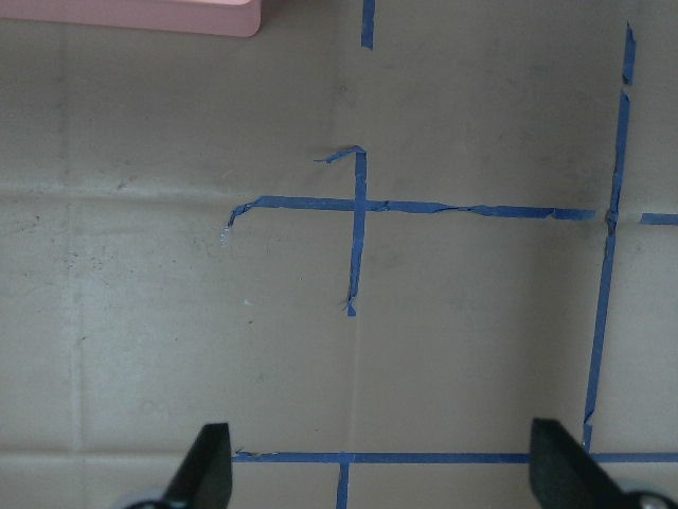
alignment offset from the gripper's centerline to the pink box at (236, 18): 3.4 inches to the left and 8.0 inches up
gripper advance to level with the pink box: 8.5 inches
